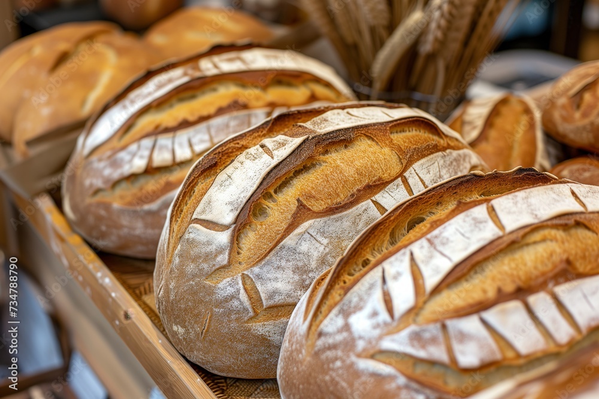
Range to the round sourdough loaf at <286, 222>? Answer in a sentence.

The round sourdough loaf at <286, 222> has a depth from the camera of 597 mm.

